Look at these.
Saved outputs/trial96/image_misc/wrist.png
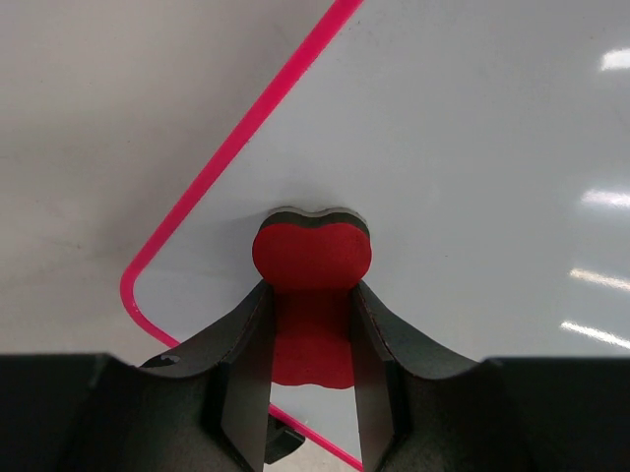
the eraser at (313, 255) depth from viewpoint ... 12.6 centimetres
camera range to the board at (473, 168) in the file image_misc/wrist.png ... 13.3 centimetres
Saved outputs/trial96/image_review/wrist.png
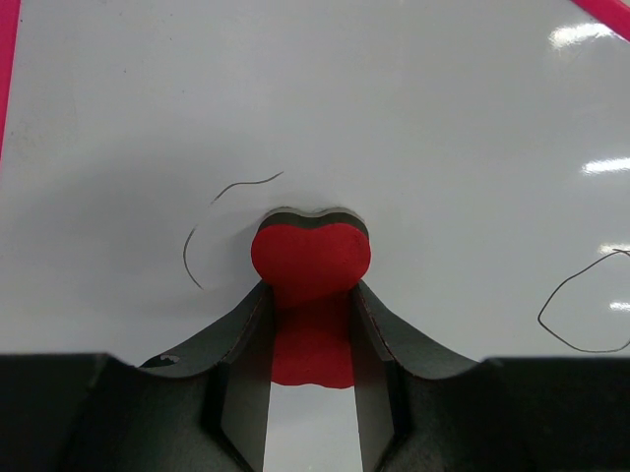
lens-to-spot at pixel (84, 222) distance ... 14.5 centimetres
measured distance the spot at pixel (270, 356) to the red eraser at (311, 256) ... 3.5 centimetres
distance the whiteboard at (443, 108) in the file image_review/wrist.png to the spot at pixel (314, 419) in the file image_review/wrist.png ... 15.5 centimetres
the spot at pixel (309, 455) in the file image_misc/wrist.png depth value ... 23.2 centimetres
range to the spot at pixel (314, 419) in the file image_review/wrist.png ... 19.3 centimetres
